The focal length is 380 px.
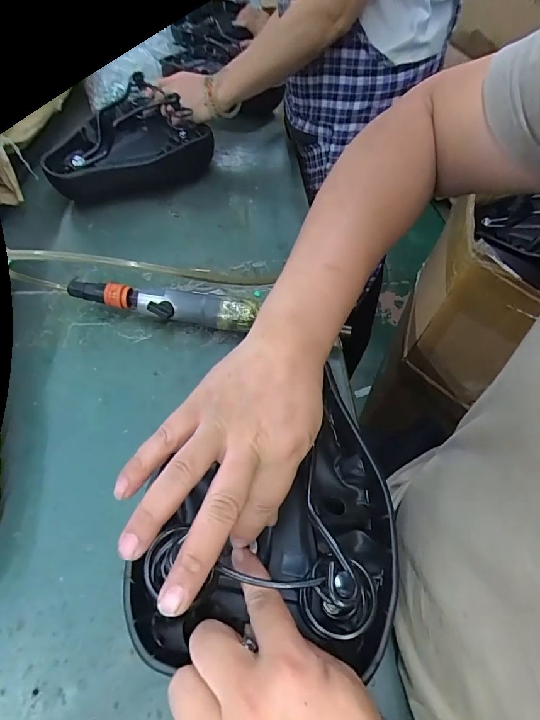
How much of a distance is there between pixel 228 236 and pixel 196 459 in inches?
16.57

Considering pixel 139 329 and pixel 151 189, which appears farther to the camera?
pixel 151 189

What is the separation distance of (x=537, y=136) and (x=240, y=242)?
39.1cm

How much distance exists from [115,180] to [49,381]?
333mm

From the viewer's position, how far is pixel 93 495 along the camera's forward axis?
13.73 inches

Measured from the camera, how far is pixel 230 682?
194 millimetres

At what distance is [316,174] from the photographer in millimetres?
675

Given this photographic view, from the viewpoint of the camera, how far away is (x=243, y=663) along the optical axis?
0.201m

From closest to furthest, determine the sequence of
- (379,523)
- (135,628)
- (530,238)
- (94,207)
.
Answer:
1. (135,628)
2. (379,523)
3. (94,207)
4. (530,238)

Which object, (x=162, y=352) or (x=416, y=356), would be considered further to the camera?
(x=416, y=356)

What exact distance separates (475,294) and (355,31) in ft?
1.204

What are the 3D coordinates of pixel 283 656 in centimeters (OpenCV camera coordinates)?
(0.7, 15.3, 19.4)

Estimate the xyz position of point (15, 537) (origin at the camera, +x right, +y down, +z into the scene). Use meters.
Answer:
(-0.221, 0.154, 0.326)

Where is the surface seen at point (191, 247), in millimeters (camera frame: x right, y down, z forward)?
(-116, -164, 550)

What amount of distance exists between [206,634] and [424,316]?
0.571 metres

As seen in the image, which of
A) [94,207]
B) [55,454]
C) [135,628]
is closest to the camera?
[135,628]

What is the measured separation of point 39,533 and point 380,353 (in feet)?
3.840

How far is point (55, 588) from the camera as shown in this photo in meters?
0.306

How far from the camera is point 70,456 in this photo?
368mm

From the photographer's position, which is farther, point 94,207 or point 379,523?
point 94,207

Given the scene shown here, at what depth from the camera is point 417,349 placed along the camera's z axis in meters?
0.623

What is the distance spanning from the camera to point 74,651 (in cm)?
28.4

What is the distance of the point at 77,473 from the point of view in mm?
360
